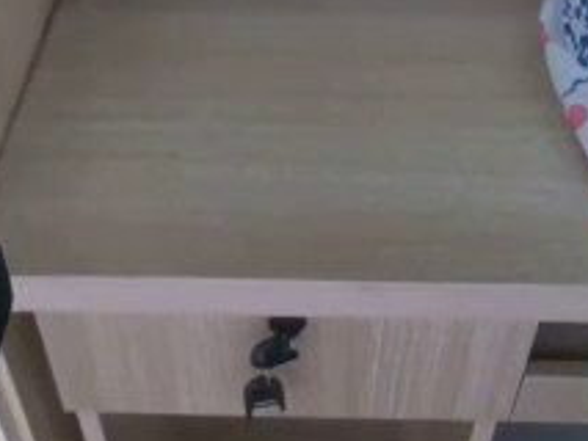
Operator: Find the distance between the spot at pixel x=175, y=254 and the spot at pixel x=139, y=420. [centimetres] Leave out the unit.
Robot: 31.0
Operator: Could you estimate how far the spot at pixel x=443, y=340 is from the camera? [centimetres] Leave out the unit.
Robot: 51.2
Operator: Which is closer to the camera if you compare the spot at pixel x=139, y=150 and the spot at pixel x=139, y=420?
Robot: spot at pixel x=139, y=150
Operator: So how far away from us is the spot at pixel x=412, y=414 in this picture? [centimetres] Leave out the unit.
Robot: 56.2
